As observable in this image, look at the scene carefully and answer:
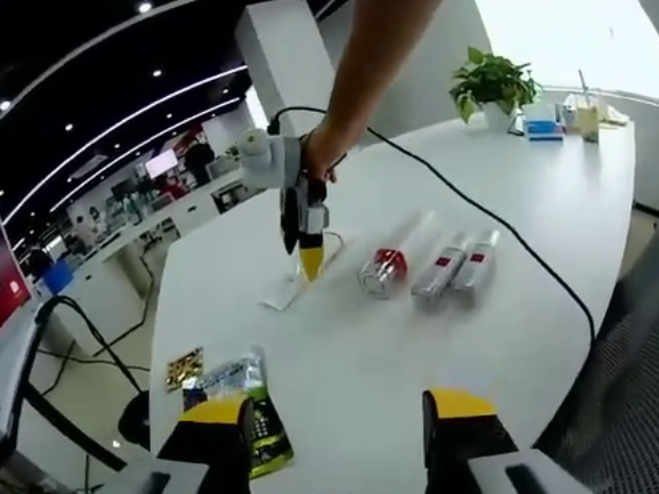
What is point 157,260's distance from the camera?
12.697ft

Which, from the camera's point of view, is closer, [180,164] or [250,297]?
[250,297]

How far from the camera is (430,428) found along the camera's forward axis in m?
0.078

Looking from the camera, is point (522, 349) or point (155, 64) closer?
point (522, 349)

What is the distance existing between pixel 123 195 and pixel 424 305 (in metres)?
5.896

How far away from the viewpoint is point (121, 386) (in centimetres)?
142.8

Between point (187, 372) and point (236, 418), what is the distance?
0.297 metres

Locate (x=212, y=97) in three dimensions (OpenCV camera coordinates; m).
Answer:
(-2.418, -3.129, 4.887)

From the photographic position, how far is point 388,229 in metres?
0.468

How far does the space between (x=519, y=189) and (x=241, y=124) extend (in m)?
5.838

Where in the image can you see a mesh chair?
(654, 370)

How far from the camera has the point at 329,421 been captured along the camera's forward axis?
0.201 meters

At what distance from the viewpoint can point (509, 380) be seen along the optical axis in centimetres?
17.1

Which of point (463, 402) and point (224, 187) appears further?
point (224, 187)

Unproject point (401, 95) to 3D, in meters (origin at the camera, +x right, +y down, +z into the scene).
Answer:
(0.802, -1.739, 2.795)

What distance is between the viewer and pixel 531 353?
18.0 cm

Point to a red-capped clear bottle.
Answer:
(389, 269)

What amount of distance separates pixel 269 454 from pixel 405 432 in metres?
0.113

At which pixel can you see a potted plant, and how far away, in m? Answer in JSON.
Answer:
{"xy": [494, 80], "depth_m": 0.813}

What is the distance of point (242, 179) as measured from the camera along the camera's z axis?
0.319 metres
